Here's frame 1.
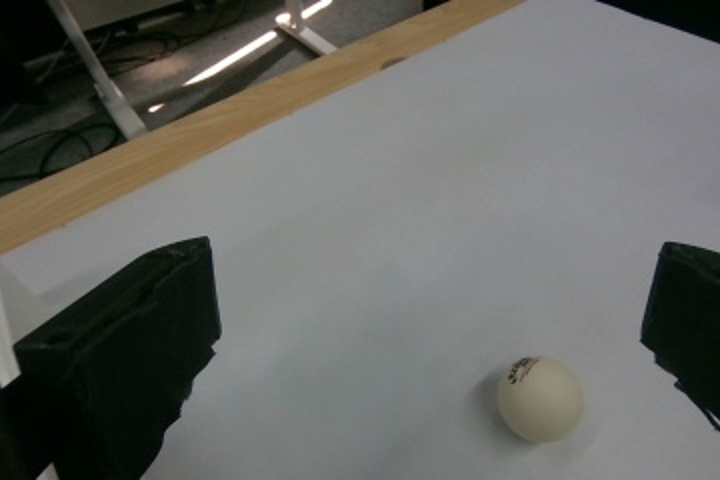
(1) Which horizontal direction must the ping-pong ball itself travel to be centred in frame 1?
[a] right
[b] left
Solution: b
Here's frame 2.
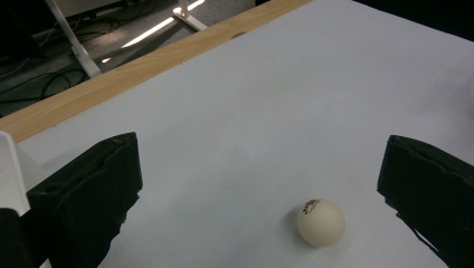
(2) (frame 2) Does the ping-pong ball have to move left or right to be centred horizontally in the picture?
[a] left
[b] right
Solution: a
